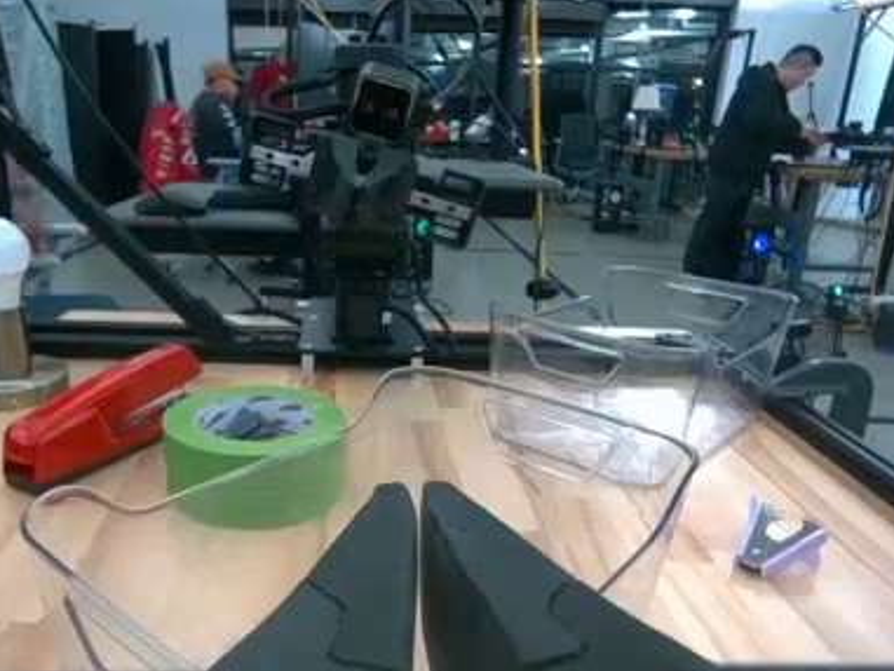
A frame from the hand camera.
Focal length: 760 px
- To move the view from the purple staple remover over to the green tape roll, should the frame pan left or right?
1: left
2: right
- 1
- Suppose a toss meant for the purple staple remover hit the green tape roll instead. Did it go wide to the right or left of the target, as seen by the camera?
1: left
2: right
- 1
